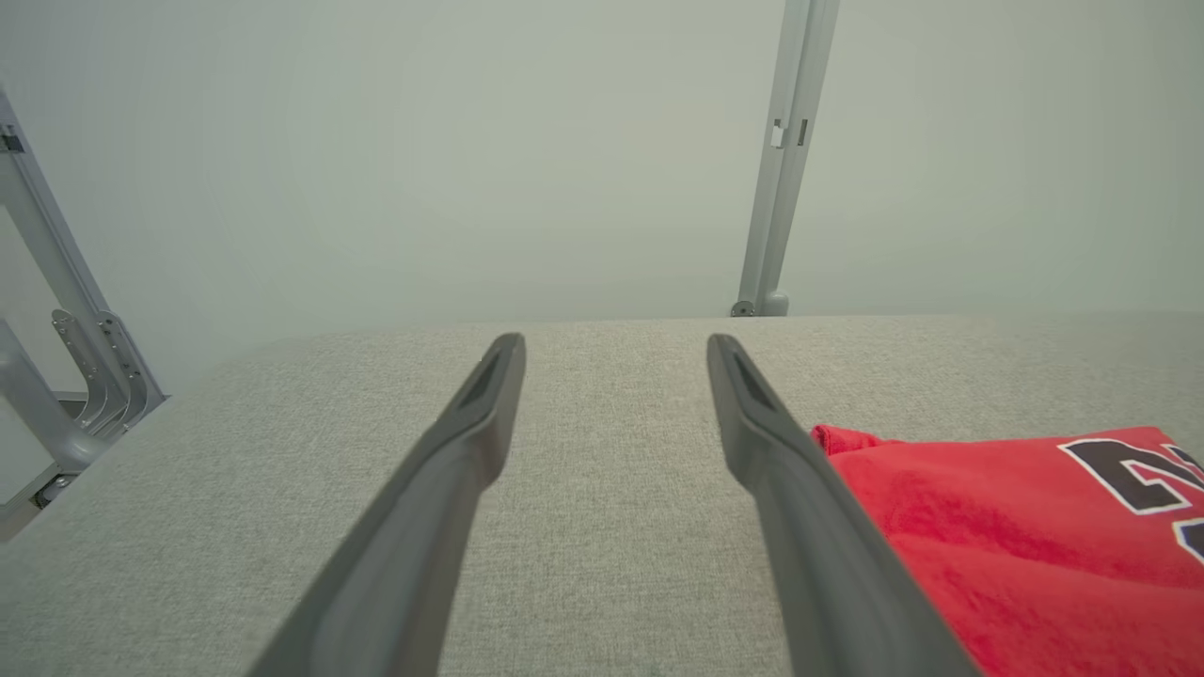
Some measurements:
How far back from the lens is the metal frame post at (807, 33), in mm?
560 mm
